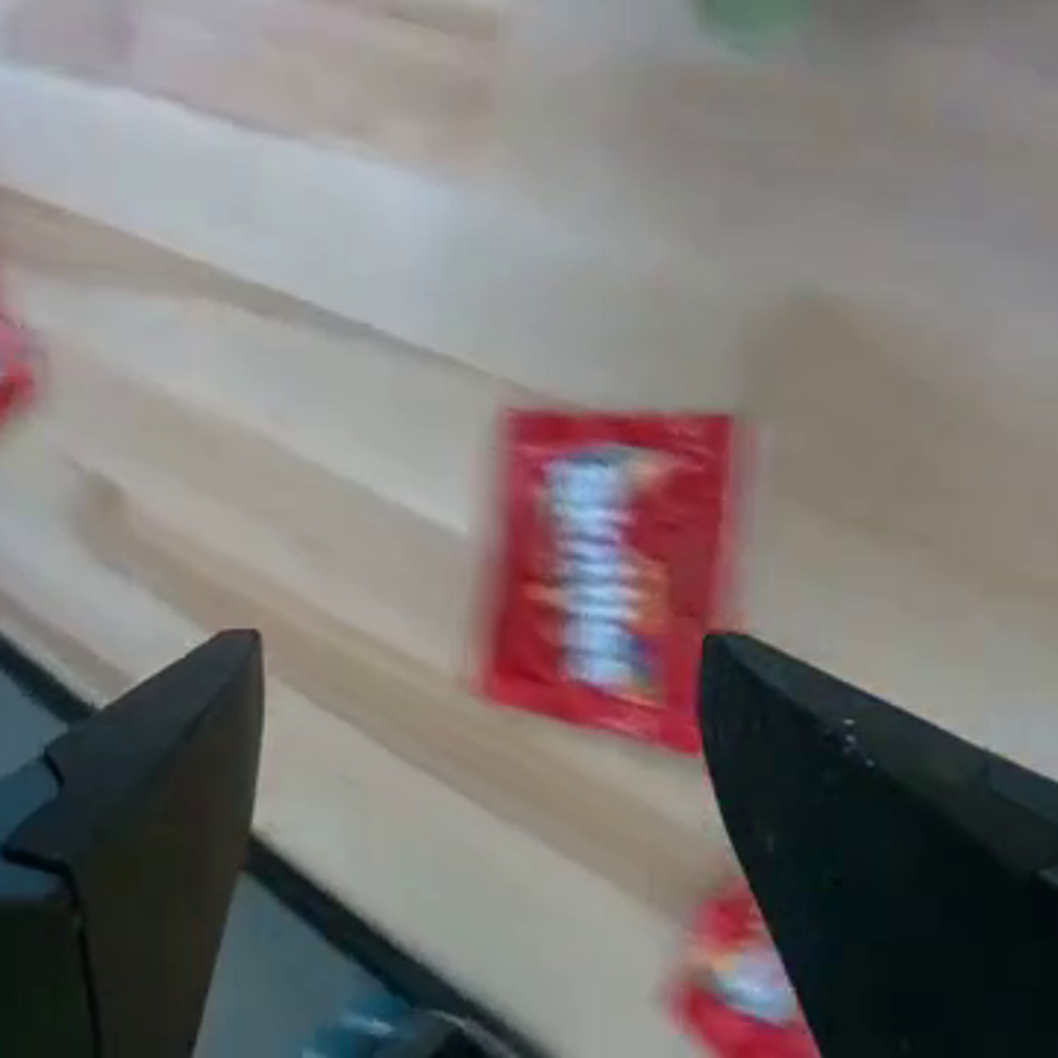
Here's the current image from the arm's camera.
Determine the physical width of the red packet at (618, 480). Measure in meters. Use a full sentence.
A grasp on the red packet at (618, 480) requires a jaw opening of about 0.059 meters.

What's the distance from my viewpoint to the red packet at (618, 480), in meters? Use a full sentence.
In this image, the depth of the red packet at (618, 480) is roughly 0.236 meters.

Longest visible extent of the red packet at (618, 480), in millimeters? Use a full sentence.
The object referred to as the red packet at (618, 480) is roughly 83 millimeters long.

